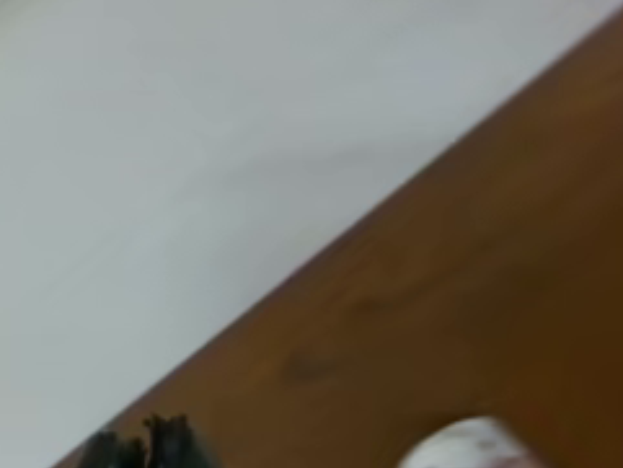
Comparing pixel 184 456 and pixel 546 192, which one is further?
pixel 546 192

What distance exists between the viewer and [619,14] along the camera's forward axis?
77.5 cm

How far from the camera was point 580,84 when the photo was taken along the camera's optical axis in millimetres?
768

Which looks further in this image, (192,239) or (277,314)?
(277,314)

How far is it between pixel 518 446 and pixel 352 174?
24.3 centimetres

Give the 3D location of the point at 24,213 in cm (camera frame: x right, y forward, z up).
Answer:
(-20.4, 57.5, 1.4)

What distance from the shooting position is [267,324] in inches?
28.82

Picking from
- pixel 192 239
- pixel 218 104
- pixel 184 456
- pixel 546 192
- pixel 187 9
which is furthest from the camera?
pixel 546 192

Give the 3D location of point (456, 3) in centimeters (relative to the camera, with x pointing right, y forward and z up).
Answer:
(10.7, 67.7, 17.7)

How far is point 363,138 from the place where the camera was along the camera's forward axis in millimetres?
702

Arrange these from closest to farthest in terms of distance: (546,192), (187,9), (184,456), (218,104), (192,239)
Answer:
(184,456), (187,9), (218,104), (192,239), (546,192)

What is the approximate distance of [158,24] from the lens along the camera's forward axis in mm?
556

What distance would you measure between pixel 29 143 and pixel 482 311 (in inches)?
13.92

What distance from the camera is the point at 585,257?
66.5 centimetres

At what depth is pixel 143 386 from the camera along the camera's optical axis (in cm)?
72.2

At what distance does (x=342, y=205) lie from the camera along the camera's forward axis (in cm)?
72.9

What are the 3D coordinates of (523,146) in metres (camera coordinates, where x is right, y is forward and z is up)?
(0.169, 0.748, 0.074)

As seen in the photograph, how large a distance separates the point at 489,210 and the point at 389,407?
0.185 metres

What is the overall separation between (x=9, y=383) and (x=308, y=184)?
29.1cm

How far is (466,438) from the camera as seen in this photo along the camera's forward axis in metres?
0.585

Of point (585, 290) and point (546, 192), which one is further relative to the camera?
point (546, 192)

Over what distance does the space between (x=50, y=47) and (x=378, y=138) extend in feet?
0.958

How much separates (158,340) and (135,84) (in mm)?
235
